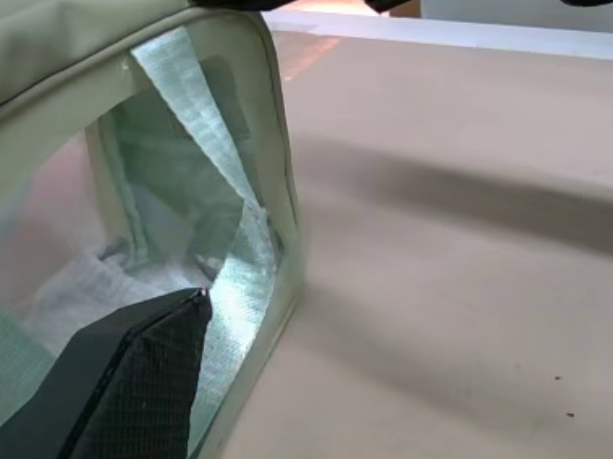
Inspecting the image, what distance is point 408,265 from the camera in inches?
12.97

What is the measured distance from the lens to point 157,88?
0.709 ft

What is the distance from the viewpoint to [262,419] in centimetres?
25.1

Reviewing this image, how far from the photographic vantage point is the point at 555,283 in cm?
30.5

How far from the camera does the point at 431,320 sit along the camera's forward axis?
29.0 cm

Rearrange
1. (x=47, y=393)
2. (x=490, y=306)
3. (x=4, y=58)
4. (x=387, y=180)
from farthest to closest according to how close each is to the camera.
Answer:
(x=387, y=180), (x=490, y=306), (x=4, y=58), (x=47, y=393)

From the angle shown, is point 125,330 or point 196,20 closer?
point 125,330

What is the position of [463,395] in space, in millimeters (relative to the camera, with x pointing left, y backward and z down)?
(-64, -251, 67)

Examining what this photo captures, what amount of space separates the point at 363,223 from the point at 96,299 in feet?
0.48

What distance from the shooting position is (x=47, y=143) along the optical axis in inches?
6.78

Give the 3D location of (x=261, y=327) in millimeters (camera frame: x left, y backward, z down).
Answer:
(19, -281, 43)

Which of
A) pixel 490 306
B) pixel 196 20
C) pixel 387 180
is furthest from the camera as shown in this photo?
pixel 387 180

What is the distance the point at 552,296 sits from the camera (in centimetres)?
29.6

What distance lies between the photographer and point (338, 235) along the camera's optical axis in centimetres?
35.9

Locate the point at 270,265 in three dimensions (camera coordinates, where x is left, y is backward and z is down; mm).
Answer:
(15, -290, 16)

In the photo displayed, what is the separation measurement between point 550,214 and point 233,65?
0.681ft

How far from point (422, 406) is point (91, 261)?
0.19 metres

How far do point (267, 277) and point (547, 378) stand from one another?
129mm

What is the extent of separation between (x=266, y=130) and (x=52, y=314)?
0.451ft

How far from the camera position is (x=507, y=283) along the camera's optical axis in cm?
30.8

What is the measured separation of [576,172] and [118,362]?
15.07 inches

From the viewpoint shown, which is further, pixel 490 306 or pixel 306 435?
pixel 490 306

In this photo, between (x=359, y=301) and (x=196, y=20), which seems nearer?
(x=196, y=20)
